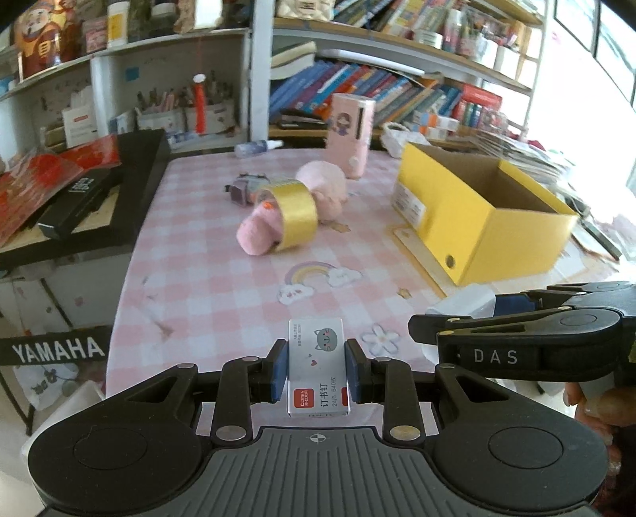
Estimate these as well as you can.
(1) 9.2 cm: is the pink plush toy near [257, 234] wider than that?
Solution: no
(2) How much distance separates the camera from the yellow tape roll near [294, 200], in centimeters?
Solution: roughly 33.0 cm
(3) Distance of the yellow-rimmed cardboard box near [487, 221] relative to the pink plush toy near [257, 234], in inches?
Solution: roughly 10.6 in
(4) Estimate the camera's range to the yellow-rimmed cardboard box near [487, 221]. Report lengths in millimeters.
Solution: roughly 296 mm
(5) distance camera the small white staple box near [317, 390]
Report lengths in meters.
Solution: roughly 0.125 m
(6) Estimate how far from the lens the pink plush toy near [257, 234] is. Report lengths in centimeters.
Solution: roughly 34.7 cm
